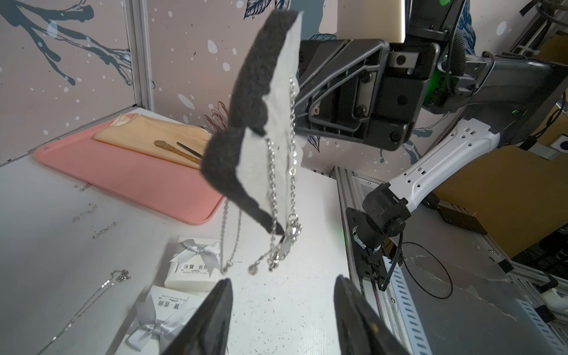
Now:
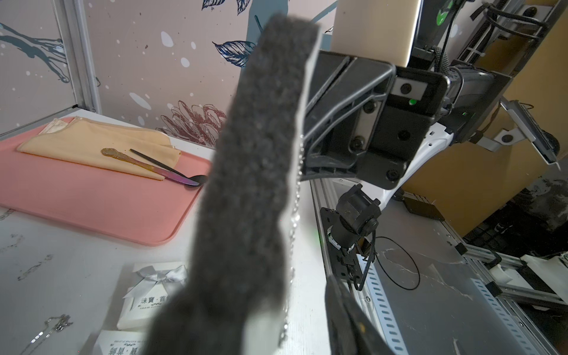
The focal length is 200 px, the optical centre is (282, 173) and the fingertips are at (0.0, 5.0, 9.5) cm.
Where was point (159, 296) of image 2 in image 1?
[198, 264]
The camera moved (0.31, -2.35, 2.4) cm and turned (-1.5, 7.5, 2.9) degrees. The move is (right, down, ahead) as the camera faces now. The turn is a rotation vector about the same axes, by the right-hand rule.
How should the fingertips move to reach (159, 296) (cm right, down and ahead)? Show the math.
Match in image 1: (198, 264)
Lens distortion: small, but non-square pixels can throw off triangulation
Depth by eye ≈ 27.1 cm
Right of the camera ≈ -16.8 cm
Down from the camera ≈ 15.6 cm
From the fingertips = (right, down, depth) - fingertips = (-16.8, 15.6, 27.1) - (0.0, 5.0, 9.5) = (-16.8, 10.6, 17.6) cm
Between the fingers? no
